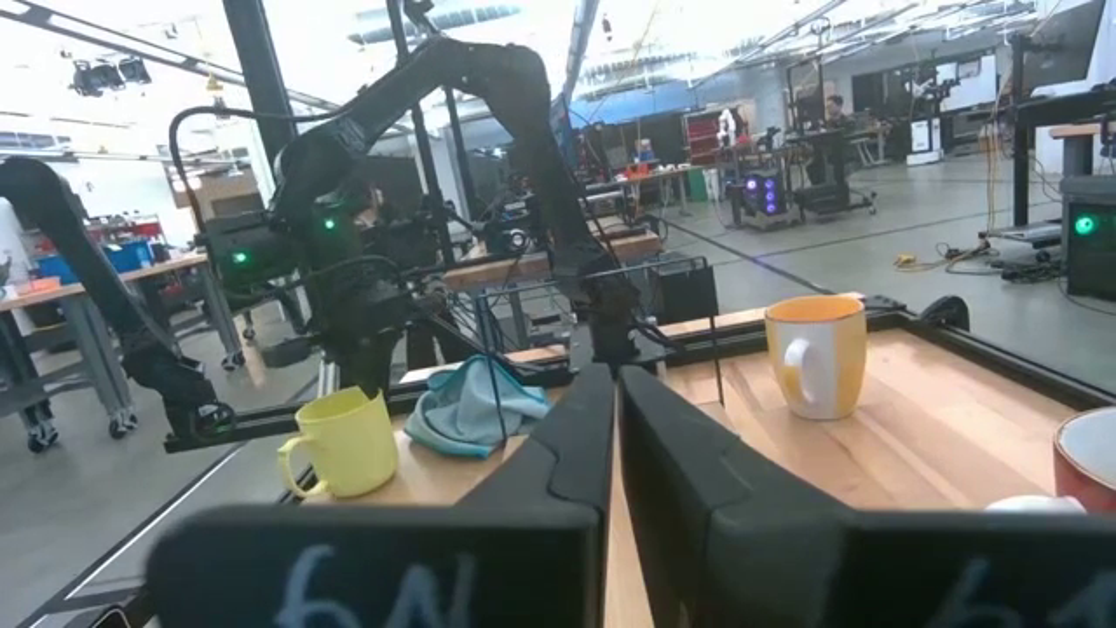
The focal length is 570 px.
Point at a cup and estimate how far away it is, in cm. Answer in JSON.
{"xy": [815, 323], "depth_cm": 51.0}
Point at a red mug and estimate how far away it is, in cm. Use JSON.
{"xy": [1087, 433], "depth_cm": 25.2}
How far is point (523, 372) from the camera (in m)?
0.762
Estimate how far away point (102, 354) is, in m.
3.130
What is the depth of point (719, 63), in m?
4.659
